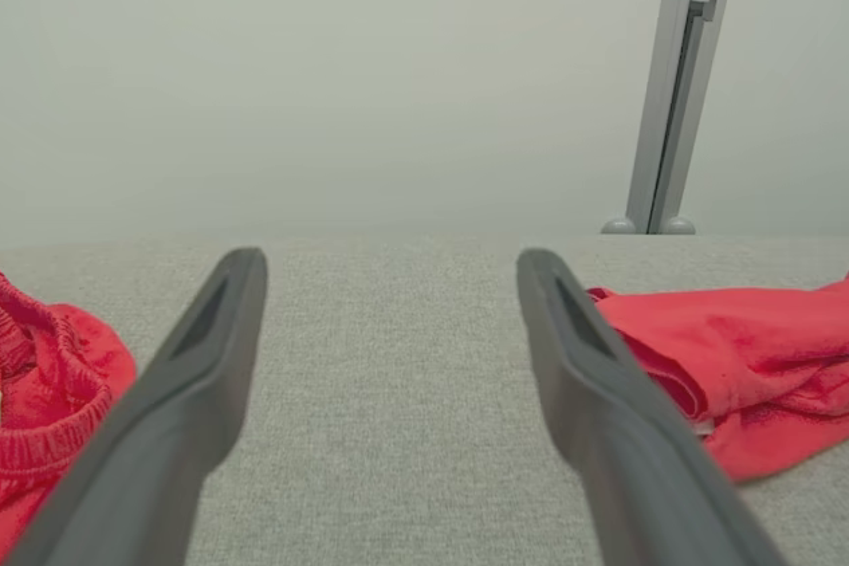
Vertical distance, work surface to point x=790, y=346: 1.4 in
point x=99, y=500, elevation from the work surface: 6.5 in
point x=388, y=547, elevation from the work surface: 0.0 in
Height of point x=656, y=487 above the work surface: 6.5 in
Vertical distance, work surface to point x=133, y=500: 6.5 in
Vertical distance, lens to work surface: 8.6 in
